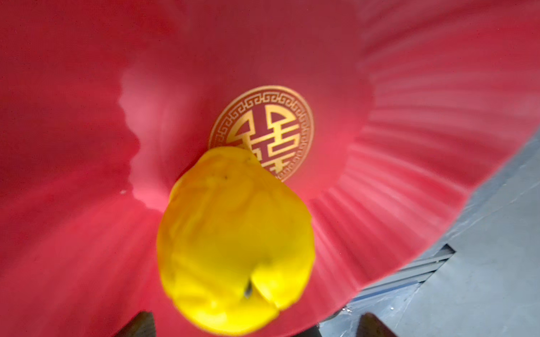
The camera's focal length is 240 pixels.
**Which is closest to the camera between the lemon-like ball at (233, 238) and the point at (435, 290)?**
the lemon-like ball at (233, 238)

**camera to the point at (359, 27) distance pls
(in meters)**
0.118 meters

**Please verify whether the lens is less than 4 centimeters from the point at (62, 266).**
no

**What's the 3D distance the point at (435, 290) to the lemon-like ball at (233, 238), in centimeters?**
49.6 centimeters

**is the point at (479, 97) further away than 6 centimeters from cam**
yes

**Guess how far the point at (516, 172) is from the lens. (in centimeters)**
30.8 centimeters

